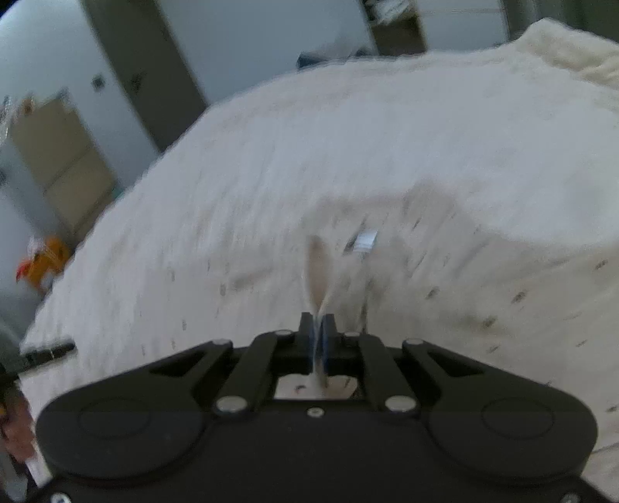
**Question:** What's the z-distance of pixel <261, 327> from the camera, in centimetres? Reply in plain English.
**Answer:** The distance from the camera to pixel <261, 327> is 25.7 cm.

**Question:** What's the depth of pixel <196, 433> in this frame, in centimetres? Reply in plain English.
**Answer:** Pixel <196, 433> appears at a camera distance of 4.8 cm.

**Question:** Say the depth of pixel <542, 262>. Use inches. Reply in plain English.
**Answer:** Looking through the camera, pixel <542, 262> is about 6.6 in away.

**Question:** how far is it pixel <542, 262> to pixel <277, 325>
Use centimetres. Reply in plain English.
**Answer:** As the crow flies, pixel <542, 262> to pixel <277, 325> is 22.8 cm.

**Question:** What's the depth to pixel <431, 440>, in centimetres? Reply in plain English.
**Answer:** Pixel <431, 440> sits 4.6 cm from the camera.

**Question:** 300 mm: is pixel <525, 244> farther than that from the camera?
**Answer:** Nope

